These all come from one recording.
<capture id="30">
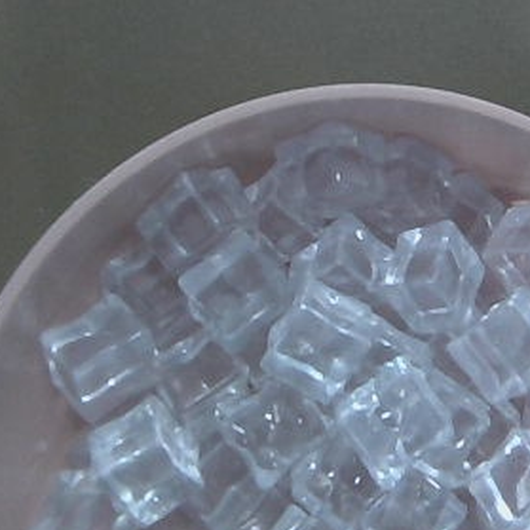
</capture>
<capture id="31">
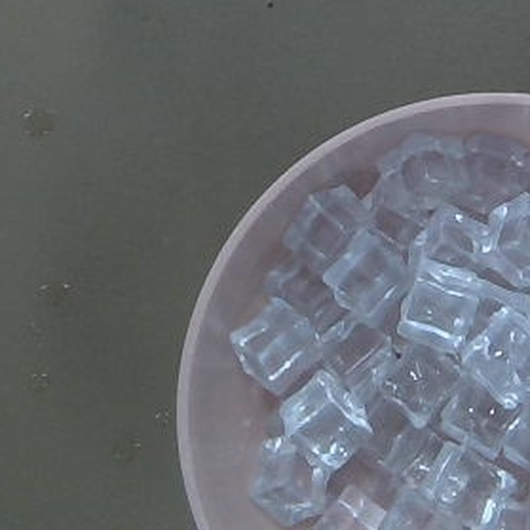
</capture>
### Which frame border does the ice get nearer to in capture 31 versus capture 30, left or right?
Right.

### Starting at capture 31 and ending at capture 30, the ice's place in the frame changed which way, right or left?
Left.

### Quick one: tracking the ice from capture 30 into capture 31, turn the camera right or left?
Right.

